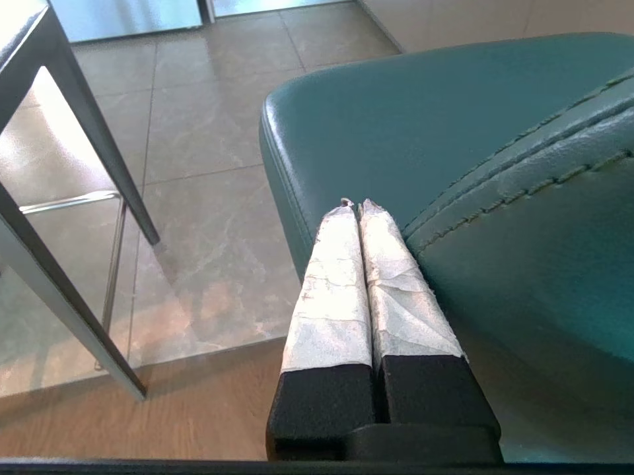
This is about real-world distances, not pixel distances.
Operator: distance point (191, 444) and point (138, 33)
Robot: around 198.7 cm
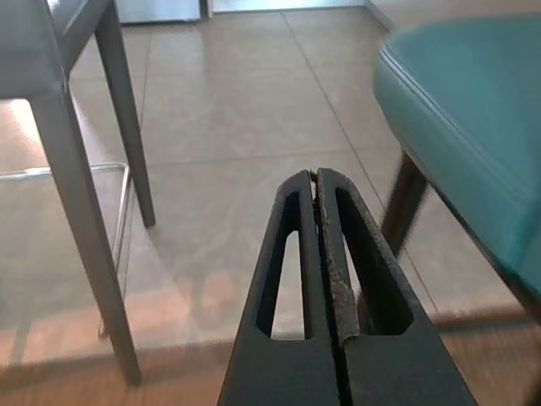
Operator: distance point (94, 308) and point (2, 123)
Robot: around 90.8 cm
